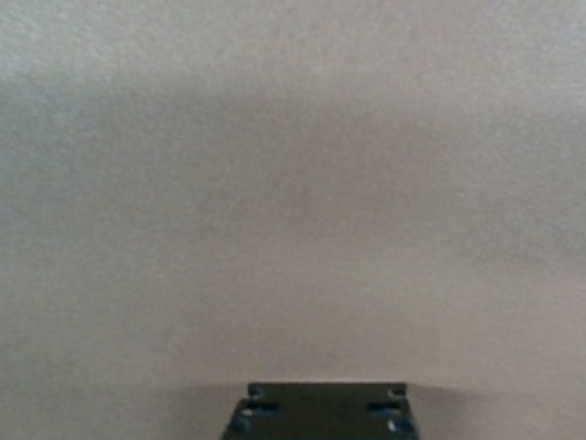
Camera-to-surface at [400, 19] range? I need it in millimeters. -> 131 millimeters
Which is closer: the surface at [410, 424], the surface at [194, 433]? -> The surface at [410, 424]
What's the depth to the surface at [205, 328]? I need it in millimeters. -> 145 millimeters
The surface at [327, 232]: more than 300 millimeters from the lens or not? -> No
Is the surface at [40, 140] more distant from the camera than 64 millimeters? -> Yes
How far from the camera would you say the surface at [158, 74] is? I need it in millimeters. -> 138 millimeters
